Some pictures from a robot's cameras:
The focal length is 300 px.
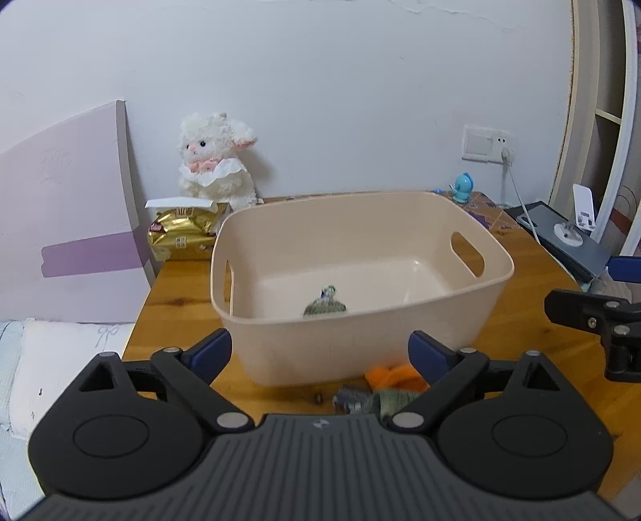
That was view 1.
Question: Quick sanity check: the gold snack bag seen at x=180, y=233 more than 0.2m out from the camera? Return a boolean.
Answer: True

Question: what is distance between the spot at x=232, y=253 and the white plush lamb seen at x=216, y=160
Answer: ~0.253m.

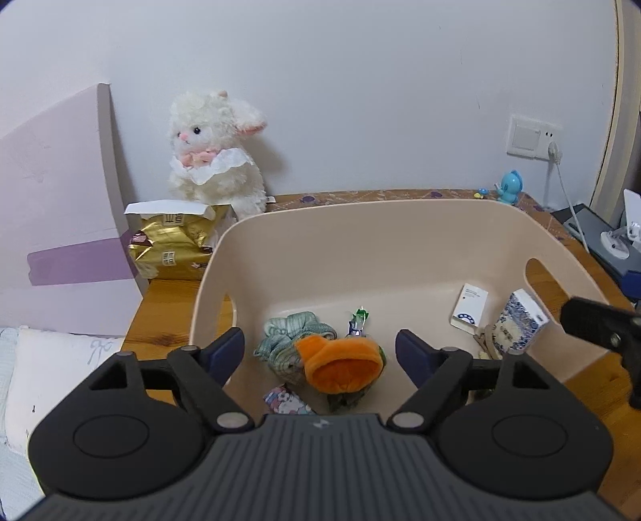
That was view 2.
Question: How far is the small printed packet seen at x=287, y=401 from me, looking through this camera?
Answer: ~0.220m.

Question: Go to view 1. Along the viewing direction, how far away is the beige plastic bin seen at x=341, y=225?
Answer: ~0.414m.

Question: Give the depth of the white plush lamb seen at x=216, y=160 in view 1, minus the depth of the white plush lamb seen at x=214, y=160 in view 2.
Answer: 0.123m.

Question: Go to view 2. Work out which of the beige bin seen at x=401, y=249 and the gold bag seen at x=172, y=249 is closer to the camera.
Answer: The beige bin.

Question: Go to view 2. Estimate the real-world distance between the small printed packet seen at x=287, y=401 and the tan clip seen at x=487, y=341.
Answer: ~0.207m.

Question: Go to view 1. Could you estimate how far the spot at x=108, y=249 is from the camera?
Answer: ~0.580m.

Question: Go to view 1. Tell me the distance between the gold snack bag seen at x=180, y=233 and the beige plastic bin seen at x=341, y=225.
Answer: ~0.273m.

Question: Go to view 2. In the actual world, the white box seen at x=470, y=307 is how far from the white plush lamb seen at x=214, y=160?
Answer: ~0.383m.

